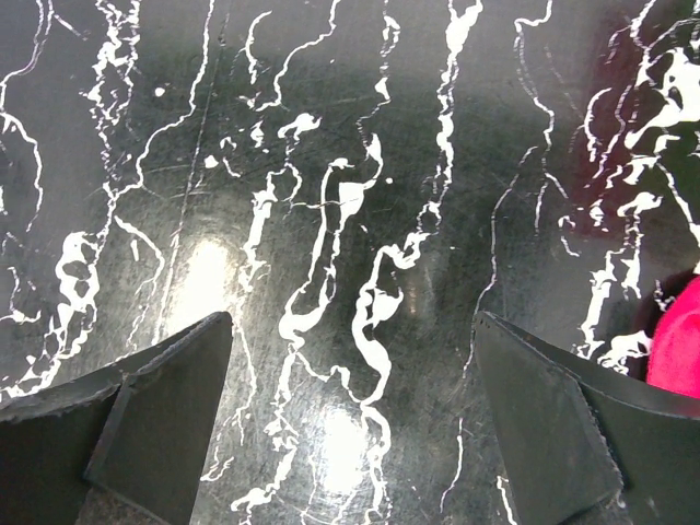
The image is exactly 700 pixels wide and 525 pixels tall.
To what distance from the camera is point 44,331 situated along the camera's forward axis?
24.0 centimetres

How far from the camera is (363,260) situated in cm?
23.5

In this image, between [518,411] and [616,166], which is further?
[616,166]

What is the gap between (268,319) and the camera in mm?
237

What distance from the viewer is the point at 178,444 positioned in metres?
0.11

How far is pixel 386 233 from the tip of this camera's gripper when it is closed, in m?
0.10

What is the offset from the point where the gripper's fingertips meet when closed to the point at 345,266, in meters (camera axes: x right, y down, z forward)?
(-0.003, -0.020, 0.086)

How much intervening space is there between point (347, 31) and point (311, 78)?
0.03m

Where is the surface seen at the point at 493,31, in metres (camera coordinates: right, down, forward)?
(0.076, -0.128, 0.231)

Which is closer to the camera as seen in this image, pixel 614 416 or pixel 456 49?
pixel 614 416

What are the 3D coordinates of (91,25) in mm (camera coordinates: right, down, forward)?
(-147, -135, 236)

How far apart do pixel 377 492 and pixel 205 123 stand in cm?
22.7

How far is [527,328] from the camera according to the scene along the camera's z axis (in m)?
0.23

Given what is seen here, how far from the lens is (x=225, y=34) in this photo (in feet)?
0.77

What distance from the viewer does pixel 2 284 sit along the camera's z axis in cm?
24.0

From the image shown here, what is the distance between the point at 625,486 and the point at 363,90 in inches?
8.47

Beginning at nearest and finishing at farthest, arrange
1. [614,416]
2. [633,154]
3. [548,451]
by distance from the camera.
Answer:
[614,416]
[548,451]
[633,154]

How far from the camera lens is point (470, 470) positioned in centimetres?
23.6

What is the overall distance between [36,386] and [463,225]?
25.7 centimetres

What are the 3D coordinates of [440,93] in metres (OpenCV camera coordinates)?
(0.047, -0.094, 0.232)

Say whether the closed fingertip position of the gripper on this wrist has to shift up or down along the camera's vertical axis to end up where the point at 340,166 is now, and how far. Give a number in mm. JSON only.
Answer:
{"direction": "up", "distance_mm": 74}

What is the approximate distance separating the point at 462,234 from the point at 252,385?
14.3cm

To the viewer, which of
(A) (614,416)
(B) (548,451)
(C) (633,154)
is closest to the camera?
(A) (614,416)

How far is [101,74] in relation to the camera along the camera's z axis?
0.24 meters

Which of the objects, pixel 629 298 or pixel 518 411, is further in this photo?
pixel 629 298

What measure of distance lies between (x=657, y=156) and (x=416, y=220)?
136 millimetres

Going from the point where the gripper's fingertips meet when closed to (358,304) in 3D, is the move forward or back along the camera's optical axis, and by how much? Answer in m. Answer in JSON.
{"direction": "forward", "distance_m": 0.086}
